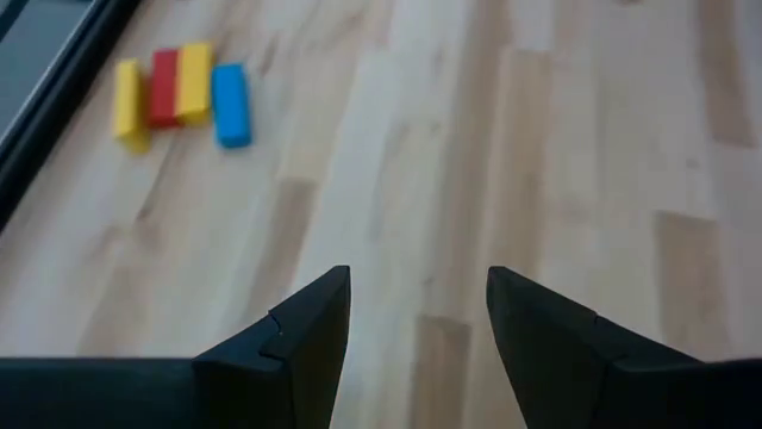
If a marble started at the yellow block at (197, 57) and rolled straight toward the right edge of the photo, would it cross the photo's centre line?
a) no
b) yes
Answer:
b) yes
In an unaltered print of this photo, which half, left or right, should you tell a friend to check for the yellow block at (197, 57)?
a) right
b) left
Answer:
b) left
